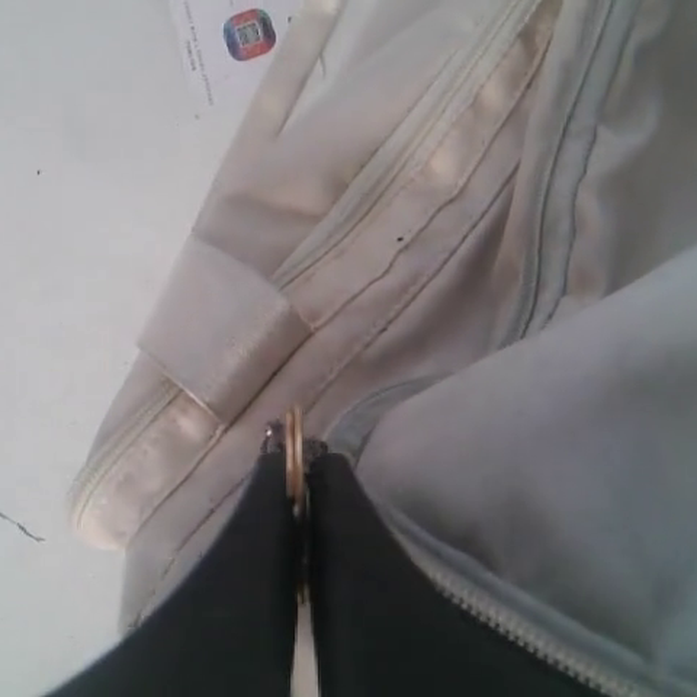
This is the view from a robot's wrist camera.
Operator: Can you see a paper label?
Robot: yes
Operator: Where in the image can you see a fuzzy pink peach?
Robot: not in the image
